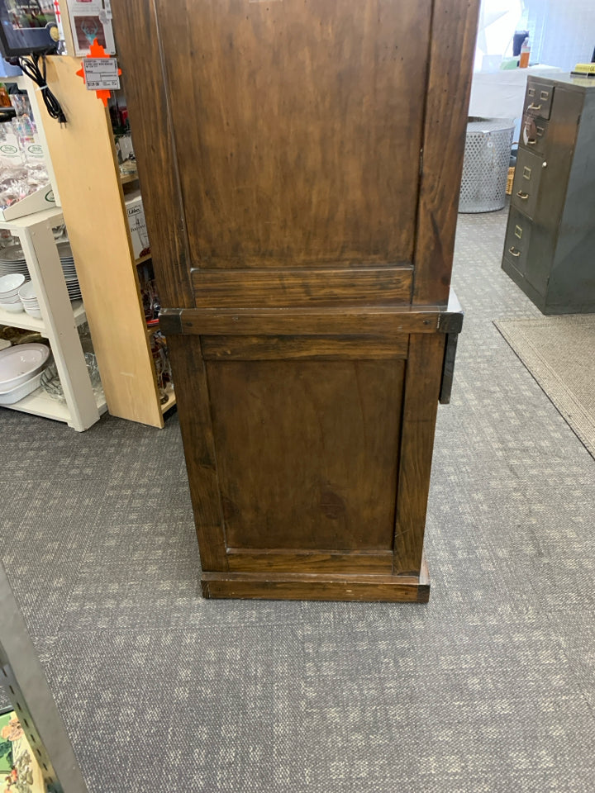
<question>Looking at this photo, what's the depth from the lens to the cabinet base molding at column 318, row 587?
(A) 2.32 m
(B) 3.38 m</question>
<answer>(A) 2.32 m</answer>
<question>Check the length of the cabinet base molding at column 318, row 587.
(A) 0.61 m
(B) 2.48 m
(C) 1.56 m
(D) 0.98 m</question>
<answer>(A) 0.61 m</answer>
